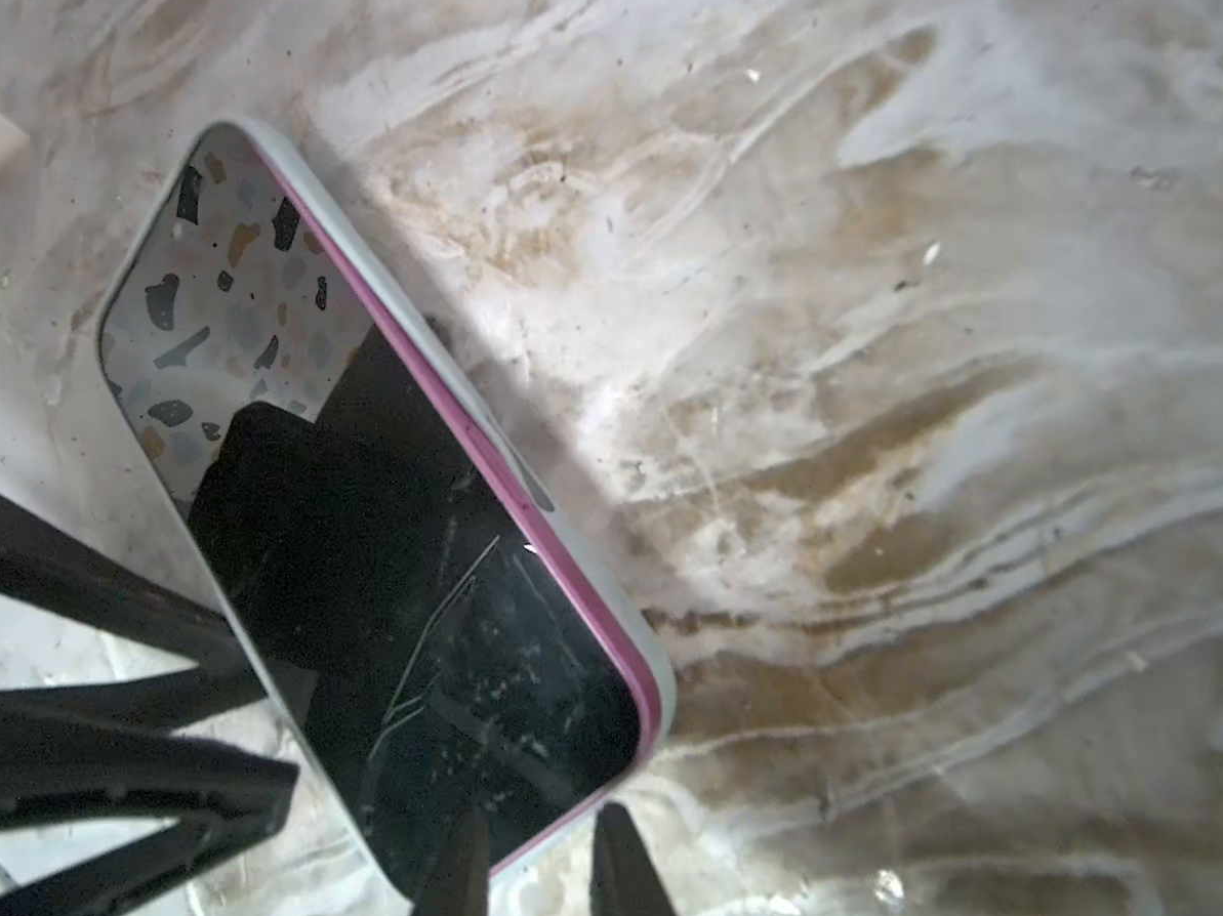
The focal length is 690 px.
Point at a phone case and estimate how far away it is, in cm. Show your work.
Pixel: (356, 251)
Edge pixels: (142, 231), (569, 825)
Apparent size = √((569 − 142)² + (825 − 231)²) = 732 px
Physical size ≈ 15.5 cm
Distance = focal length × physical size / apparent size = 690 × 15.5 / 732 = 14.6 cm
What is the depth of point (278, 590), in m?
0.147
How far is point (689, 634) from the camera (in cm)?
12.3
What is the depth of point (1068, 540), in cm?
10.0
